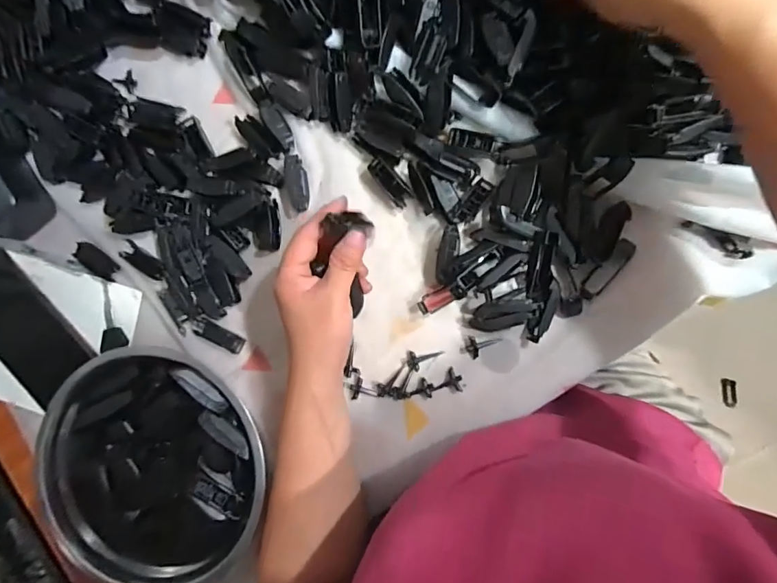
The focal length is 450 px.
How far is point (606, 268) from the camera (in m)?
0.369
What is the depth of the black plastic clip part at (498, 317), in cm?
37.7
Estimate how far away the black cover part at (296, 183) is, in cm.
41.0
